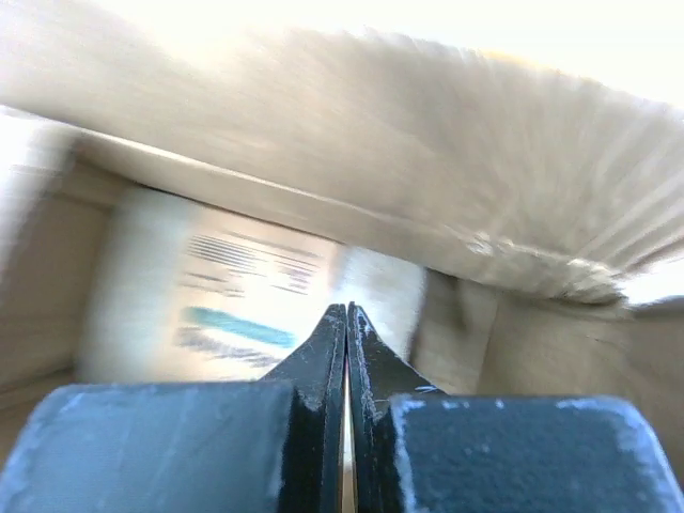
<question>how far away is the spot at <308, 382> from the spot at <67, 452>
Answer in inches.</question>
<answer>2.1</answer>
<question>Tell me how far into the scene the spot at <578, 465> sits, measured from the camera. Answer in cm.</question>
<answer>3.1</answer>
